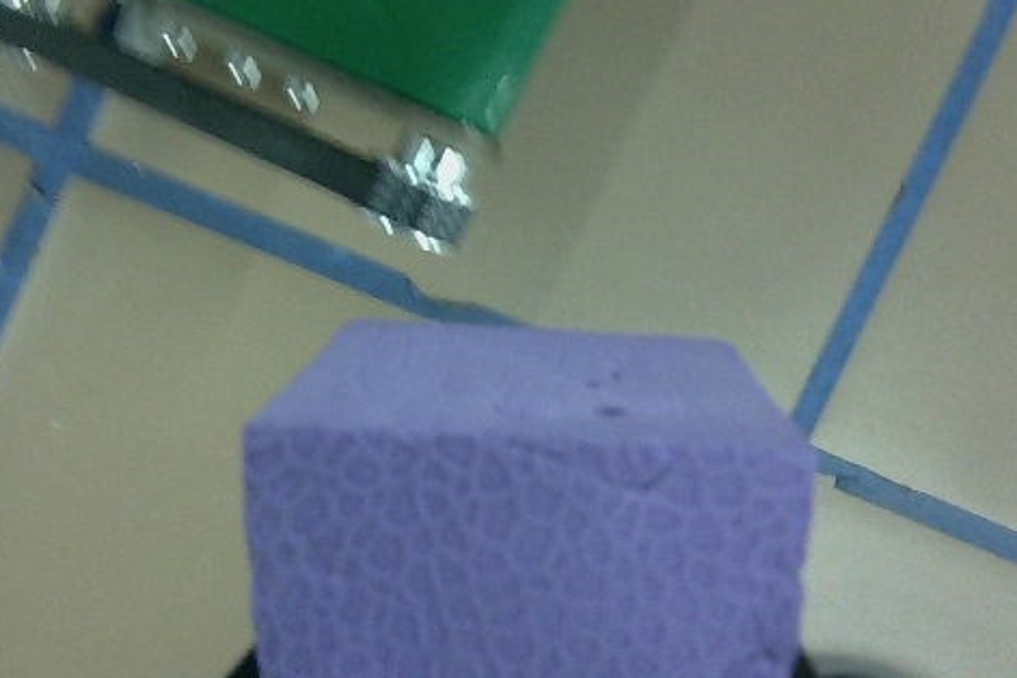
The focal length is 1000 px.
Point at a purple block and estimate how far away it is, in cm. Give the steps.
Position in the image: (532, 560)
Endpoints: (249, 543), (806, 543)
Size in the image = 806 - 249 = 557 px
True size ≈ 5.8 cm
Depth = focal length · true size / size in the image = 1000 · 5.8 / 557 = 10.4 cm
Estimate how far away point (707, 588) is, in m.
0.103
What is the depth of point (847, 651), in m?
0.333
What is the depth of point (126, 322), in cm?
28.5
